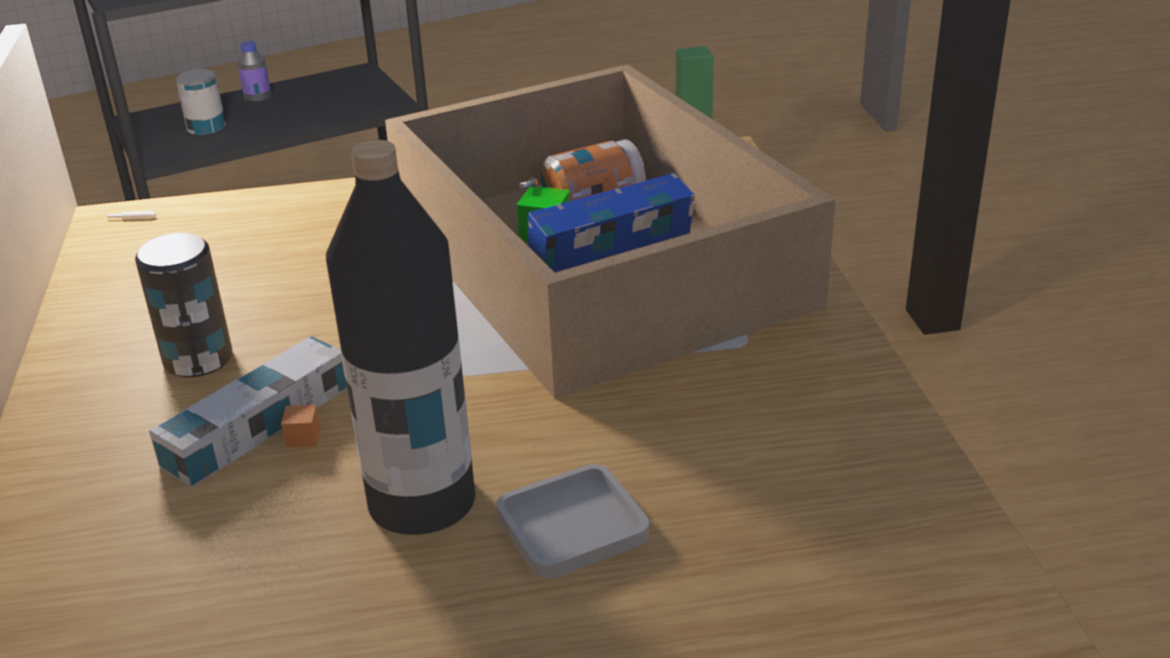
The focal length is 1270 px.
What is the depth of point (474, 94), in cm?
416.6
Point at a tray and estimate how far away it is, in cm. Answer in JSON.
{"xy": [572, 520], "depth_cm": 100.1}
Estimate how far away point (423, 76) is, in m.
2.48
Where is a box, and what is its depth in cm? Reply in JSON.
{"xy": [611, 222], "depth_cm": 123.0}
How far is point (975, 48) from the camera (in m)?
2.53
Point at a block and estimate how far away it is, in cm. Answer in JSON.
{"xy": [301, 426], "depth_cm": 108.5}
